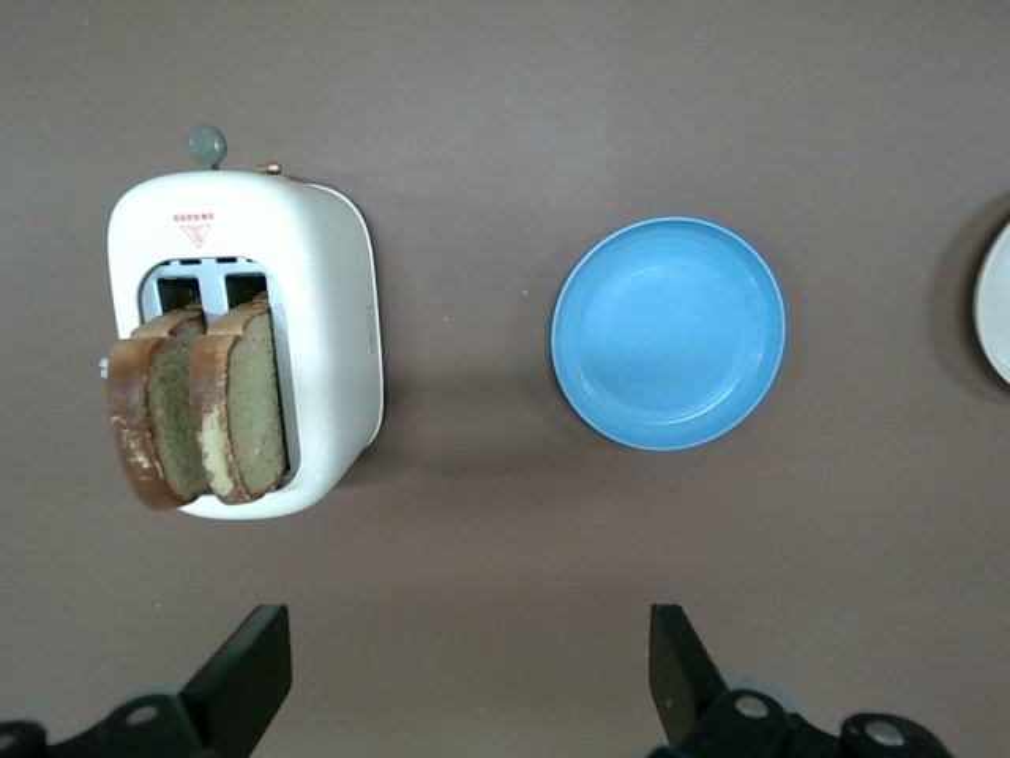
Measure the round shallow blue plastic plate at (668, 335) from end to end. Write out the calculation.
Actual span ≈ 19.6 cm
Edge pixels: (669, 218), (669, 449)
Span in pixels = 449 - 218 = 231 px
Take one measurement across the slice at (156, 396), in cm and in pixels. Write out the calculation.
Actual span ≈ 10.5 cm
Edge pixels: (155, 320), (159, 510)
Span in pixels = sqrt((159 - 155)^2 + (510 - 320)^2) = 190 px
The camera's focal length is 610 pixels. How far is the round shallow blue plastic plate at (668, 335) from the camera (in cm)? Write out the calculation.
Distance = focal length * actual span / span in pixels = 610 * 19.6 / 231 = 51.8 cm
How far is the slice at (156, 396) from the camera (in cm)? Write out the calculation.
Distance = focal length * actual span / span in pixels = 610 * 10.5 / 190 = 33.7 cm
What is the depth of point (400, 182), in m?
0.507
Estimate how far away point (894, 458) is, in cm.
56.5
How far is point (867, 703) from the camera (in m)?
0.622
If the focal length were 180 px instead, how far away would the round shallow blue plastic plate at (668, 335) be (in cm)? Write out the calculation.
Distance = focal length * actual span / span in pixels = 180 * 19.6 / 231 = 15.3 cm
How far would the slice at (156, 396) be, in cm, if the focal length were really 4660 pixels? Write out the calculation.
Distance = focal length * actual span / span in pixels = 4660 * 10.5 / 190 = 257.5 cm
